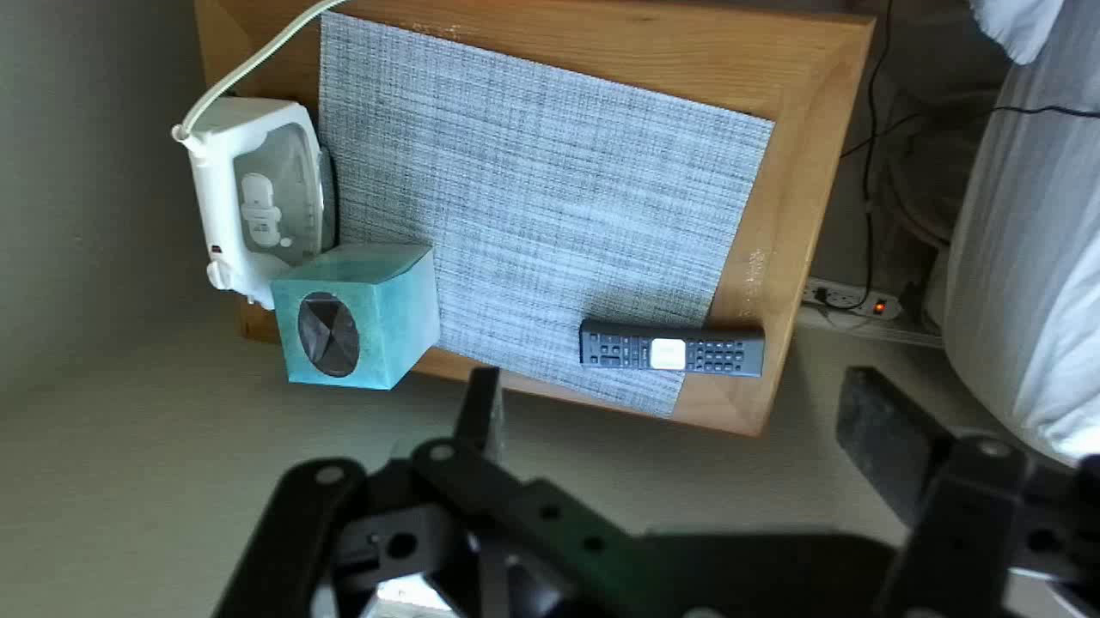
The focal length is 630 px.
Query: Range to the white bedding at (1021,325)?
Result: 71.3 cm
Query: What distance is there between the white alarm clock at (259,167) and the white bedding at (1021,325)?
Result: 84.6 cm
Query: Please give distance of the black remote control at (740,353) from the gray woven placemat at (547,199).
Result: 24.9 cm
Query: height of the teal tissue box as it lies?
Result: 12.7 cm
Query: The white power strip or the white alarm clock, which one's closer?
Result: the white alarm clock
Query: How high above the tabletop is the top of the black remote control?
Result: 2.9 cm
